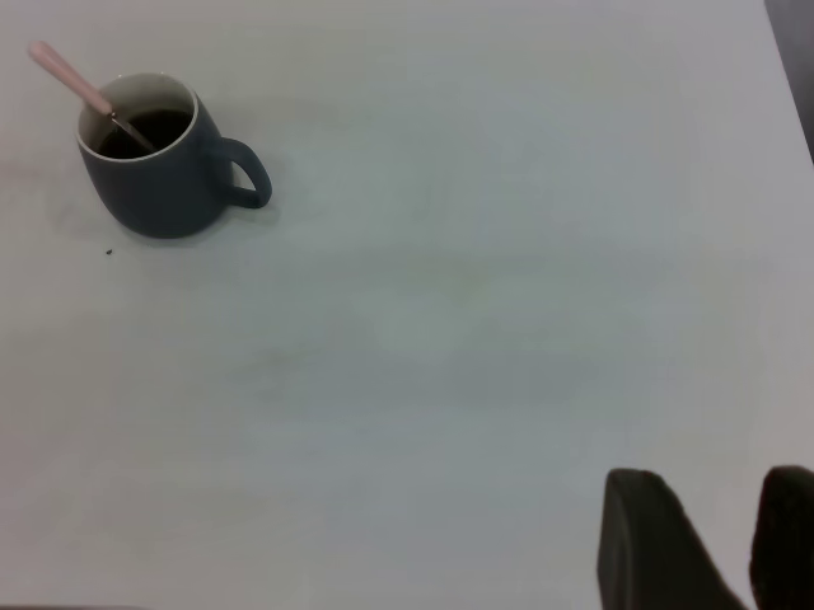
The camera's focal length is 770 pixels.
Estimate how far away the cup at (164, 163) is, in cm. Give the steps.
Actual size ≈ 9.5 cm
Edge pixels: (113, 214), (211, 118)
Apparent size = √((211 − 113)² + (214 − 118)²) = 137 px
Distance from the camera = focal length × actual size ÷ apparent size = 770 × 9.5 ÷ 137 = 53.4 cm
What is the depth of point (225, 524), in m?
0.465
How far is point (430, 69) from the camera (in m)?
0.647
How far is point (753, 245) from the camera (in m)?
0.559
